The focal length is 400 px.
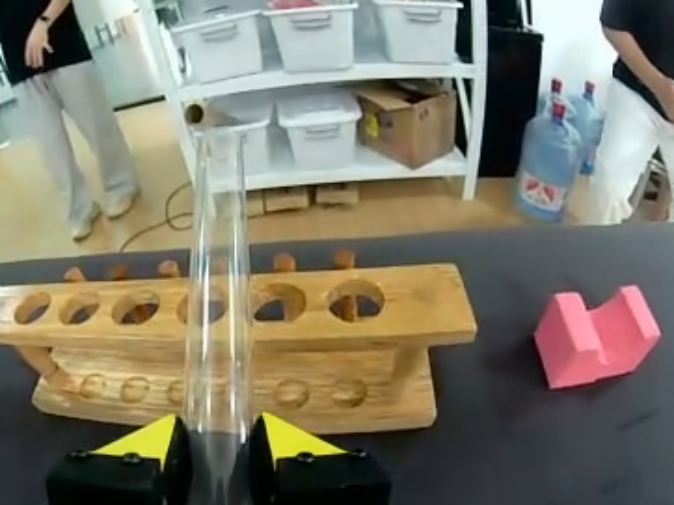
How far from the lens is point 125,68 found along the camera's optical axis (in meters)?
2.758

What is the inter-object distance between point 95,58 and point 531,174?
10.891ft

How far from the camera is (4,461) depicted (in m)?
0.152

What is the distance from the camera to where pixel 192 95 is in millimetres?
1254

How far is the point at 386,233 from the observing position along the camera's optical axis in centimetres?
150.4

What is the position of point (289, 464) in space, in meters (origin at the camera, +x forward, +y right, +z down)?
(0.077, -0.008, 0.046)

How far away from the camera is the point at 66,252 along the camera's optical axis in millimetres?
1514

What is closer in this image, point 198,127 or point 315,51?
point 315,51

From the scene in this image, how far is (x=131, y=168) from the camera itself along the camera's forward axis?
1.656m

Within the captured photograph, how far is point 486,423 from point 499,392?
22 millimetres

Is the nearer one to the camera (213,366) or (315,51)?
(213,366)

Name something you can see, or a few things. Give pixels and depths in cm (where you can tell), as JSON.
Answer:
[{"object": "rack", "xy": [367, 330], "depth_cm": 13.9}, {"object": "tube", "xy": [216, 271], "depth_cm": 11.4}, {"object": "pink block", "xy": [598, 336]}]

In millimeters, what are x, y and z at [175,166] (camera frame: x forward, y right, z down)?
(2001, -864, -485)

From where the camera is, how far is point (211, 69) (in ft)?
3.964

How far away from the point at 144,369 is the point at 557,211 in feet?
5.590

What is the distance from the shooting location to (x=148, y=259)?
293 mm

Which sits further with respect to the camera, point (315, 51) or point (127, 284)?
point (315, 51)

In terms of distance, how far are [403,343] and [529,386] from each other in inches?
4.94
